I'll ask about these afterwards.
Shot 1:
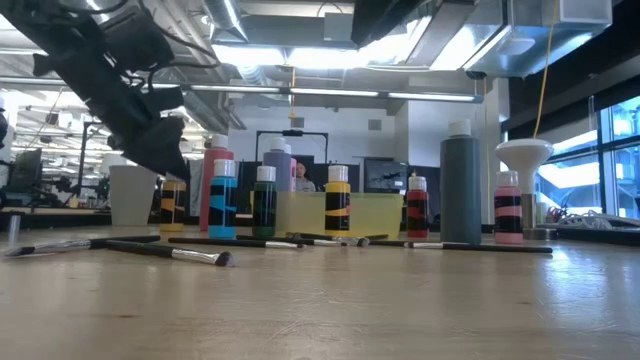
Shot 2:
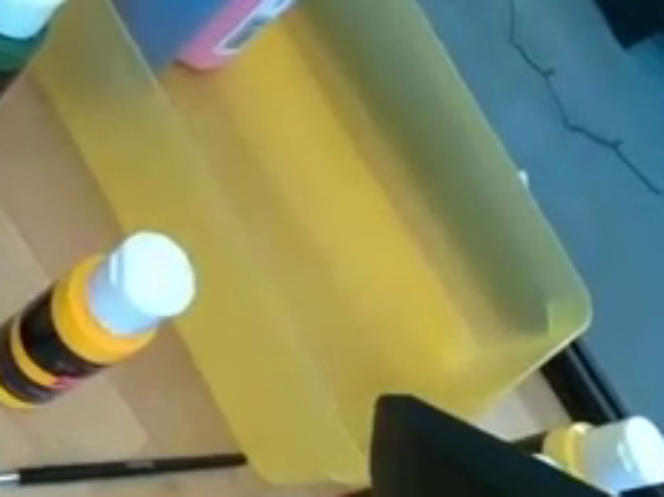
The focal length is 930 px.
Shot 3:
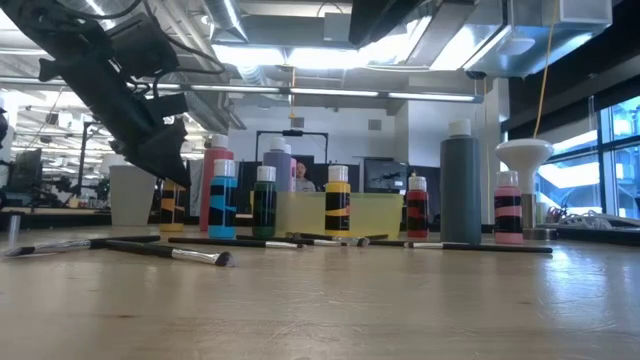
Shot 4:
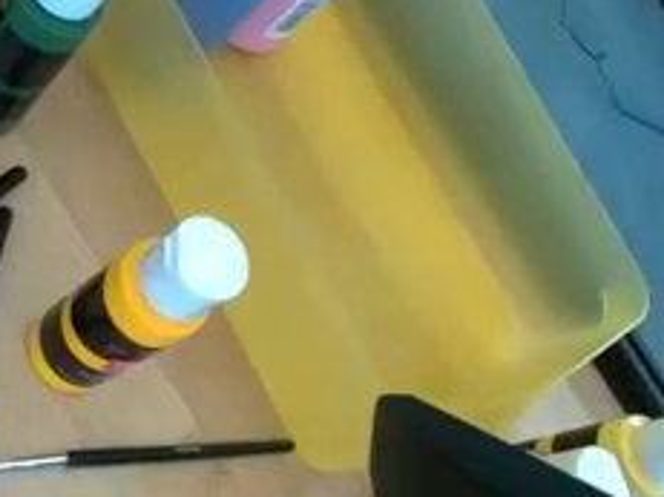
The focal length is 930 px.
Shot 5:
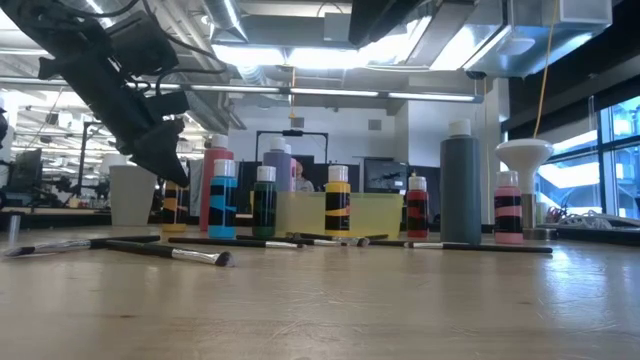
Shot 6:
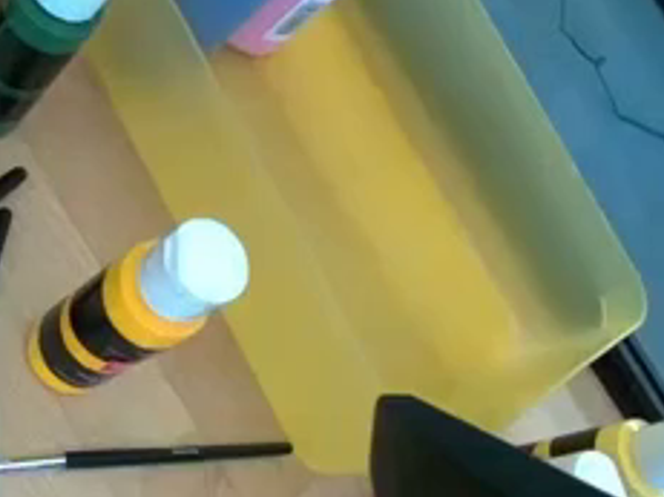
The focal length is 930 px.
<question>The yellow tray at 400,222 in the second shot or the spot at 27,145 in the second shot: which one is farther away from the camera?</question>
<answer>yellow tray at 400,222 in the second shot</answer>
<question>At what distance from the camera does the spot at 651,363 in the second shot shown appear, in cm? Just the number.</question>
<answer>229.9</answer>
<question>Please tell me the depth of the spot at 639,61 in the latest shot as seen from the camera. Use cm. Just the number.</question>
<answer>261.1</answer>
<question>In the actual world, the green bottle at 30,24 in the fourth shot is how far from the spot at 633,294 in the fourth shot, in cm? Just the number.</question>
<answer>31.0</answer>
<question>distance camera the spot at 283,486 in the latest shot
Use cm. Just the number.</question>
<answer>38.5</answer>
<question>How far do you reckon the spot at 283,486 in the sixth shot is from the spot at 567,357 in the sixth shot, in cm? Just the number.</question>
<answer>14.5</answer>
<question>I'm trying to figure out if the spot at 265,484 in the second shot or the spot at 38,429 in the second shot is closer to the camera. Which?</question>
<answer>spot at 38,429 in the second shot</answer>
